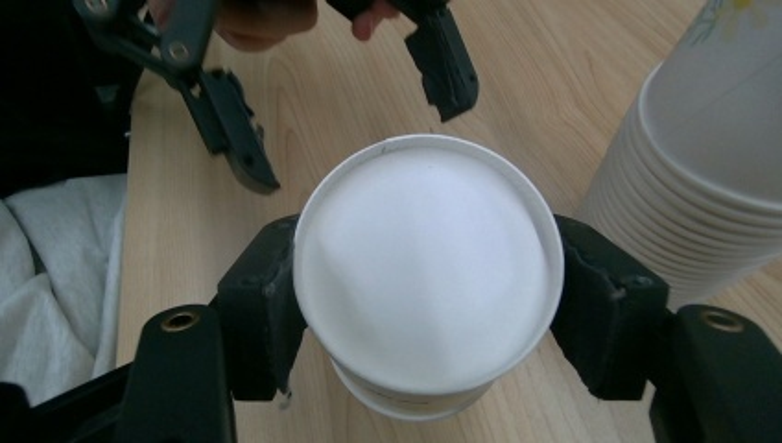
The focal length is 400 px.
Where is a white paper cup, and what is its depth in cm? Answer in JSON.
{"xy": [426, 253], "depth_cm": 8.2}
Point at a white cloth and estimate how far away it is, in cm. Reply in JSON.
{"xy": [61, 218], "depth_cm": 28.6}
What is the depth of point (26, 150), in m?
0.28
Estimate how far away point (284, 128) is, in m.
0.29
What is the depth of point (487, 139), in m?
0.26
